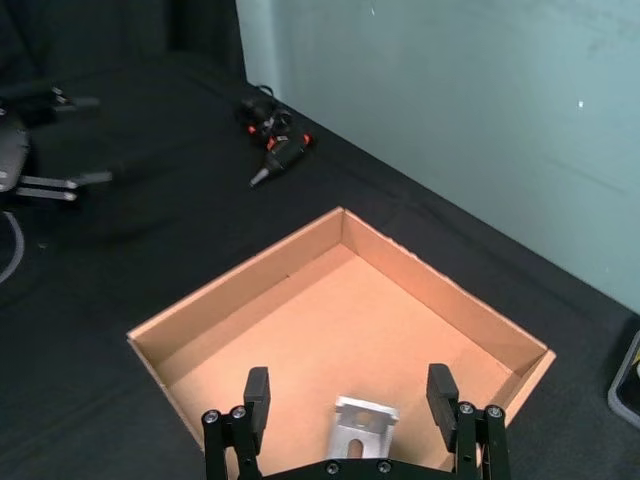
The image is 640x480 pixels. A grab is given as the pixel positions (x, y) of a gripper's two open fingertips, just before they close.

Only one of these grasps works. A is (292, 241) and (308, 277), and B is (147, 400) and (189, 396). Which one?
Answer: A

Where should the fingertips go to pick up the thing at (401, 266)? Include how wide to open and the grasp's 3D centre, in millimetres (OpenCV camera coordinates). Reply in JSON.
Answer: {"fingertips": [[465, 391], [536, 456]], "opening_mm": 53, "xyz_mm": [117, 118, 254]}

